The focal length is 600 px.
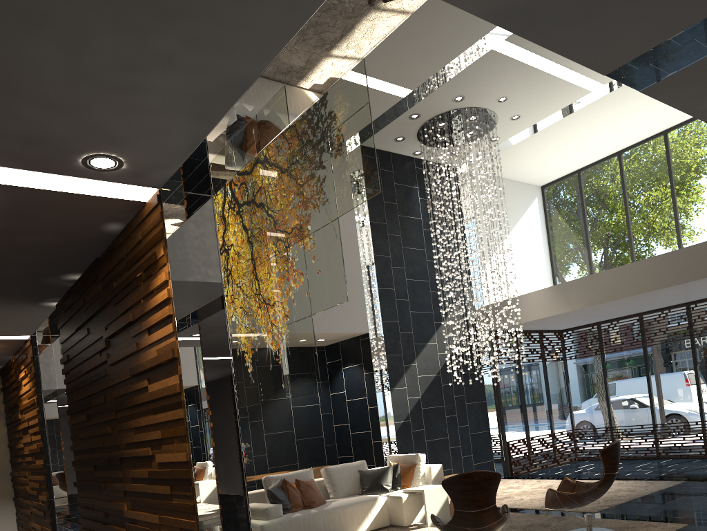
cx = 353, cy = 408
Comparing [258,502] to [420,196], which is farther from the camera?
[420,196]

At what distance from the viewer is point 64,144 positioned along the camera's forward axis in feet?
8.71

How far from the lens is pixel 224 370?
11.1ft

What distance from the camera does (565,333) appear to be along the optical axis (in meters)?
12.7

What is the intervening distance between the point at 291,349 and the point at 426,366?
235 inches

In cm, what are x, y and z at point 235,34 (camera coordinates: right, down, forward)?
(-41, -130, 206)

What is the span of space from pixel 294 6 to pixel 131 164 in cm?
132

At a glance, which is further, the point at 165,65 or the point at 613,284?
the point at 613,284

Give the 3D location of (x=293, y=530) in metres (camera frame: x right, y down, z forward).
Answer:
(-0.68, 1.38, 6.74)

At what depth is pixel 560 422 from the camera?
493 inches

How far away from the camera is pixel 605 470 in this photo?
226 inches

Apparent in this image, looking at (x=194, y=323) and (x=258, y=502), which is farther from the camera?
(x=258, y=502)

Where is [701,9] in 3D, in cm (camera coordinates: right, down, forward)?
(131, -150, 223)

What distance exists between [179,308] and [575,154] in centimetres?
1052

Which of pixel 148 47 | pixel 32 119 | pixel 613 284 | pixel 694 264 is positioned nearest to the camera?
pixel 148 47

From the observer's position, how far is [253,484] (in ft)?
31.5

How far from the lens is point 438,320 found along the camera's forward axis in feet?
34.8

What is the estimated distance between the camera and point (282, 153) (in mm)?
4502

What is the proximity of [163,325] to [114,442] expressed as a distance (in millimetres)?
1359

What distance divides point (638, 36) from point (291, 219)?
265 cm

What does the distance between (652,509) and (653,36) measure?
5.66m

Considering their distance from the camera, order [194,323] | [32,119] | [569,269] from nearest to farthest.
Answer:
[32,119], [194,323], [569,269]

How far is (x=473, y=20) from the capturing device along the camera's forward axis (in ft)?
23.1
